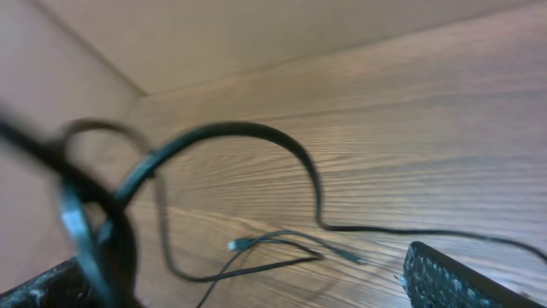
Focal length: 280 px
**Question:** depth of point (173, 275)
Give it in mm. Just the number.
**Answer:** 466

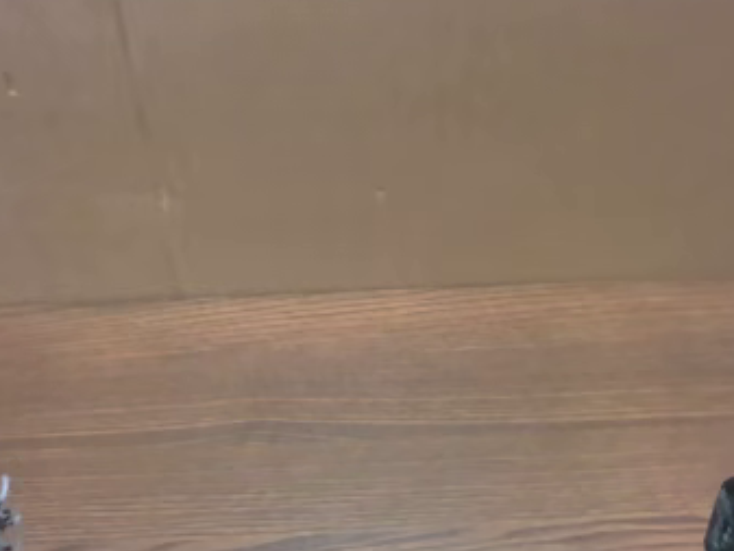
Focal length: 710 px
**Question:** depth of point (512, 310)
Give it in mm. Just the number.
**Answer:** 658

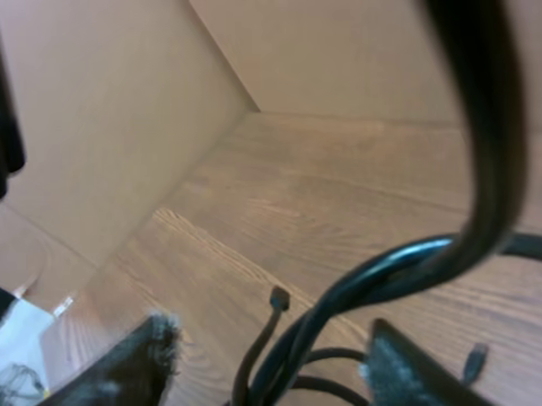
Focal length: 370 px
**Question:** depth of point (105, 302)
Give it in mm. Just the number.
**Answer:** 825

